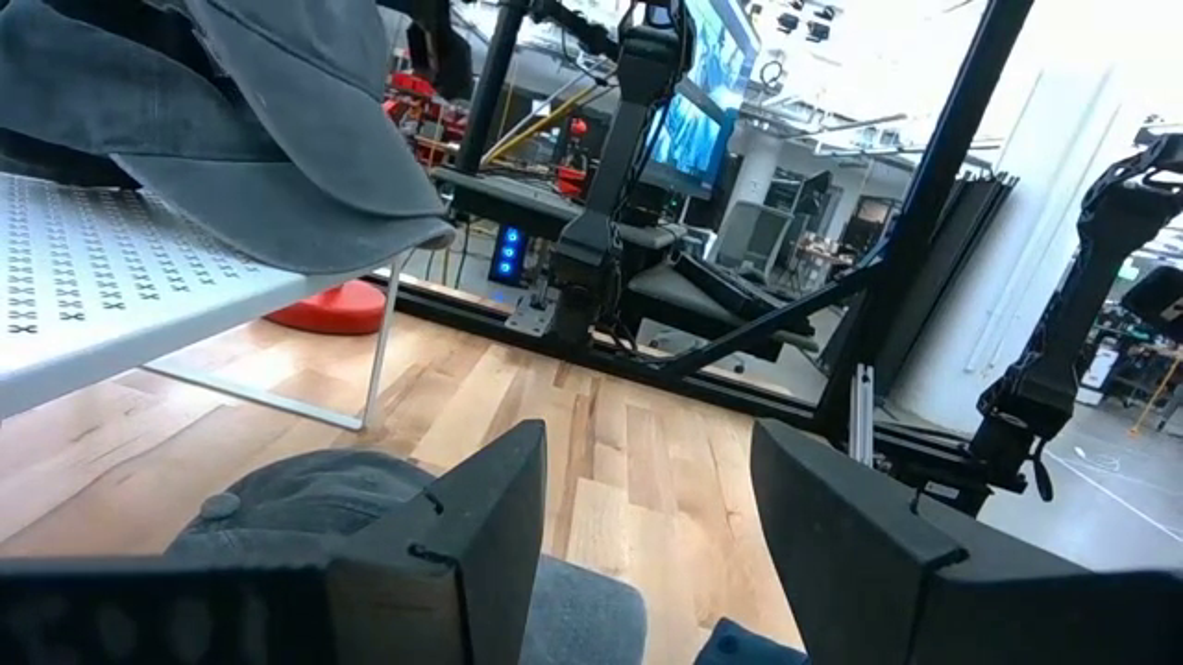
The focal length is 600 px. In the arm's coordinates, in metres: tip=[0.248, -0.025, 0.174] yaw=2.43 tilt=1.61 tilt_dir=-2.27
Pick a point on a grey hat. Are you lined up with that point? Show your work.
Grey hat: pixel (104, 98)
Where the gripper would land if lowered straight down: below the image
Gap right in the image ≈ -0.256 m
Gap up in the image ≈ 0.202 m
Image right, in the arm's axes = (cos(yaw), sin(yaw)) = (cos(2.43), sin(2.43)) = (-0.757, 0.653)
Image up, in the arm's axes = (-sin(yaw), cos(yaw)) = (-0.653, -0.757)
Move = gap right × image right + gap up × image up = -0.256 × (-0.757, 0.653) + 0.202 × (-0.653, -0.757) = (0.062, -0.320) m
New position = tip + move = (0.248, -0.025) + (0.062, -0.320) = (0.310, -0.345) m
Length of the move = √(0.062² + (-0.320)²) = 0.326 m
Lined up (within 0.02 m)? 0.326 ≥ 0.02, so no
